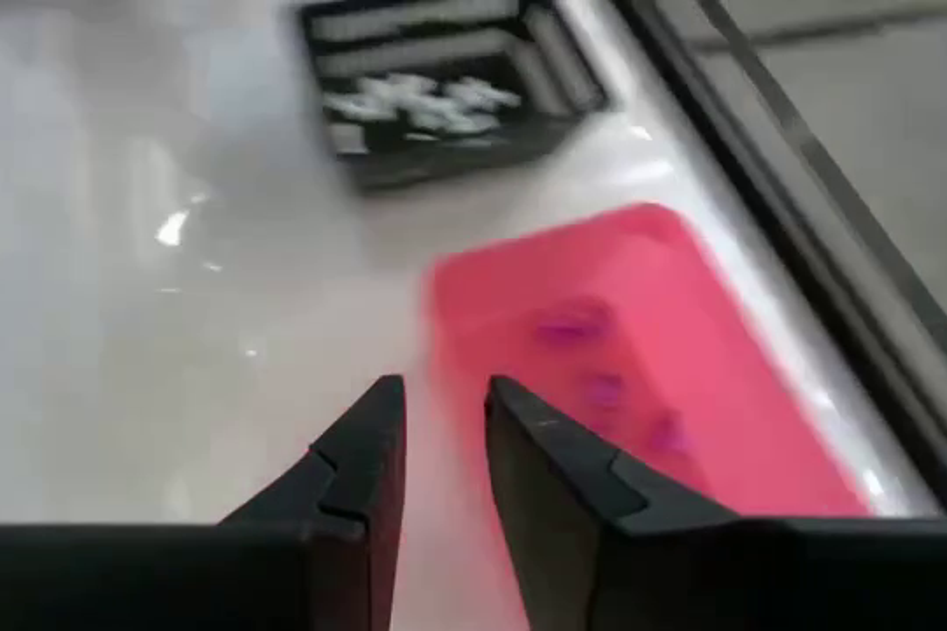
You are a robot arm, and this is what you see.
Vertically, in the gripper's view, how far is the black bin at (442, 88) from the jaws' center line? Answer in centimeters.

up 6.3 cm

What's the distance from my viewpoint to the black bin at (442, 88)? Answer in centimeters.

approximately 35.0 cm

